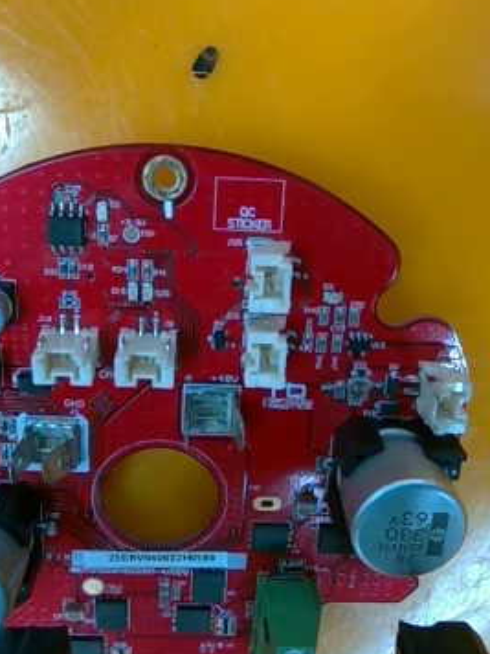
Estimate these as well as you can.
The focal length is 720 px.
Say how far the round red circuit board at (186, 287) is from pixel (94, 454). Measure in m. 0.031 meters
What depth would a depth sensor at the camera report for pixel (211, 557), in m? 0.118 meters
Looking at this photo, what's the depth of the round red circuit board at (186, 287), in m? 0.101 meters
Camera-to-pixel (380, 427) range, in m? 0.107 meters
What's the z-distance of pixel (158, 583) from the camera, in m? 0.119 meters
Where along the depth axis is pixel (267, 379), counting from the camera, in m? 0.099 meters
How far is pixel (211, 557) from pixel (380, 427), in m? 0.035 meters
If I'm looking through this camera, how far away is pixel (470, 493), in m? 0.124 meters
